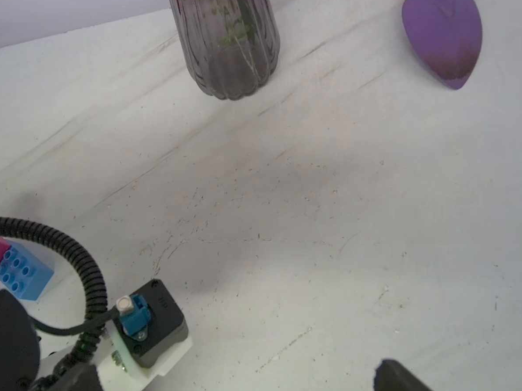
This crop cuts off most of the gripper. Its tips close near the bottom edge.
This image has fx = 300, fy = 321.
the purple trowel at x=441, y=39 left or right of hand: right
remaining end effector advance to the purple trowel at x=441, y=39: 25.3 centimetres
